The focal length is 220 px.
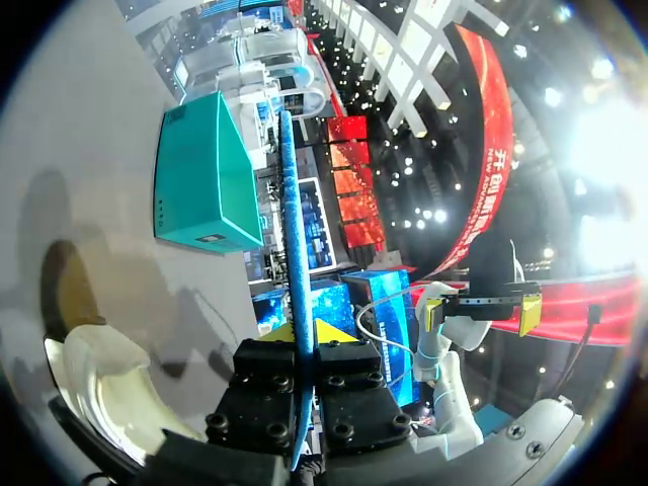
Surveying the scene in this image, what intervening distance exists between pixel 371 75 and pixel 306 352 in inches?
325.76

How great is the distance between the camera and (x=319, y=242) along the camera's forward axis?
654.0 cm

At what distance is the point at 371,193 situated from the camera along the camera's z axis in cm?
660.8

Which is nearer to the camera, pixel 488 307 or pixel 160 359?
pixel 488 307

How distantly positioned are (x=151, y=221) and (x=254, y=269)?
18.167 ft

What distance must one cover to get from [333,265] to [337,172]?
2.921m

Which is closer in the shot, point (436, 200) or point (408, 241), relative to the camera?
point (436, 200)

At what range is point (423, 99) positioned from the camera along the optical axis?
430.3 centimetres

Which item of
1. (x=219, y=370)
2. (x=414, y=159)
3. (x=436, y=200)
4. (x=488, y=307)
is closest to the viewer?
(x=488, y=307)

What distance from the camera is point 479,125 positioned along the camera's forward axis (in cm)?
304.2

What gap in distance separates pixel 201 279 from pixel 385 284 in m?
2.320

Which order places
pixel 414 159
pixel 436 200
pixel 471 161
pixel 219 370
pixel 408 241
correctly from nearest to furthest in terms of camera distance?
1. pixel 219 370
2. pixel 471 161
3. pixel 436 200
4. pixel 414 159
5. pixel 408 241

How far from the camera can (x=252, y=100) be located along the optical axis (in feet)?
15.733

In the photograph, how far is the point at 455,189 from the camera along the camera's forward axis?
425.6 centimetres

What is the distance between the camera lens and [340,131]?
6.435 meters

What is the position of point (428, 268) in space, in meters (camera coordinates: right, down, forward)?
(3.153, 0.746, 5.472)

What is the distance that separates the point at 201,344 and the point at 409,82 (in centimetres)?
623.6

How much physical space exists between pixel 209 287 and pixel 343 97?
8686 millimetres

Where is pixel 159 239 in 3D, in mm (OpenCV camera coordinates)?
(-286, -5, 312)

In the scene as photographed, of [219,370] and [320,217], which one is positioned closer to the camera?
[219,370]

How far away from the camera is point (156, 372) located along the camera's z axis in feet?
0.673

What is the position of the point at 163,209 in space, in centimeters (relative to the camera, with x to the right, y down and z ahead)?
(-27.1, -5.9, 30.3)

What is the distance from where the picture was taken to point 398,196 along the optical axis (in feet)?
20.877
